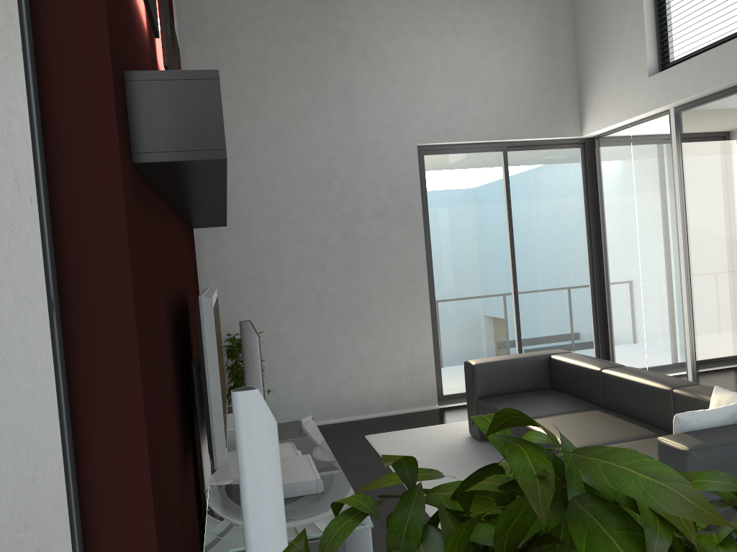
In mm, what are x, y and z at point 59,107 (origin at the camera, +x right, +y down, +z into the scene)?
(-874, -477, 1805)

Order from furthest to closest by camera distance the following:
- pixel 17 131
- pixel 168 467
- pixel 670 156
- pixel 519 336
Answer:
pixel 519 336 → pixel 670 156 → pixel 168 467 → pixel 17 131

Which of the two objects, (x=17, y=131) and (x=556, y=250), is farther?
(x=556, y=250)

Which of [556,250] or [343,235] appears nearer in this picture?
[343,235]

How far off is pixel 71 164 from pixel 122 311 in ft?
1.45

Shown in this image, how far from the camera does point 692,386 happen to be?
387 centimetres

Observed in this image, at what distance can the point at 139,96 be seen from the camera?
6.84 ft

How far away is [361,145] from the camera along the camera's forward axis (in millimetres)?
6326

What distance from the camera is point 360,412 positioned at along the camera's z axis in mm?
6356

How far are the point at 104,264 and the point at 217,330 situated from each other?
1533 millimetres

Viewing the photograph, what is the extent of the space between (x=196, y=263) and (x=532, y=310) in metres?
3.54

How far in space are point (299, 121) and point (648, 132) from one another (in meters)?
3.32

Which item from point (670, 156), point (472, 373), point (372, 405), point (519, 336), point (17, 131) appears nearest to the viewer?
point (17, 131)

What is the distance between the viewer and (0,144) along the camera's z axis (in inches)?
32.6

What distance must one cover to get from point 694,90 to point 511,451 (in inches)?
225

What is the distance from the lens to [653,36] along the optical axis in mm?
5731

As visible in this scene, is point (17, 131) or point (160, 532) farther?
point (160, 532)

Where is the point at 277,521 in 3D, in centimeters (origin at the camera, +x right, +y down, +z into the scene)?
(-34, 91, 235)

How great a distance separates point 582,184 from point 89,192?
6.10 meters

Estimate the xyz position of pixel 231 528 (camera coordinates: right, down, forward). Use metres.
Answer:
(-0.62, 1.15, 2.91)

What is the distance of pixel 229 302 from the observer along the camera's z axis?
6067mm

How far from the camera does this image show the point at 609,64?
247 inches

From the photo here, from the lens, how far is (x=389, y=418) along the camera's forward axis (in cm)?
628
